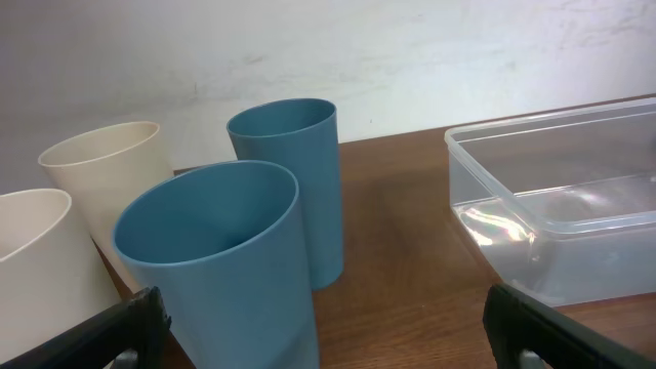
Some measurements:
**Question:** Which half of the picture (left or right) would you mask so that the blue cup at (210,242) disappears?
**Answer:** left

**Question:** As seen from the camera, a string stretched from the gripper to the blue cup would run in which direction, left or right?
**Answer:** left

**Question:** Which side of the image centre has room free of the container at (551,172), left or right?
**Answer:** left

